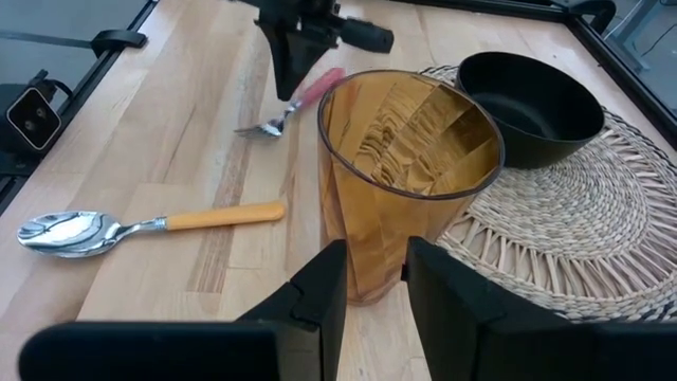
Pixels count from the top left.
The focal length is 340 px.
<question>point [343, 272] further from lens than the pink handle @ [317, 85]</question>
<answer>no</answer>
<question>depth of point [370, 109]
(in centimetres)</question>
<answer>It's roughly 20.0 centimetres from the lens.</answer>
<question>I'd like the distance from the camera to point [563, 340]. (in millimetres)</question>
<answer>Maybe 40 millimetres.</answer>
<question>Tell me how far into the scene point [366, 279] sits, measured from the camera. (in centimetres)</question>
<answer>22.2 centimetres, roughly.</answer>
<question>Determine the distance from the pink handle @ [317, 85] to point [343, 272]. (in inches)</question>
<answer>Best guess: 15.1 inches.</answer>
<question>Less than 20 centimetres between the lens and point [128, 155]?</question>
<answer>no</answer>
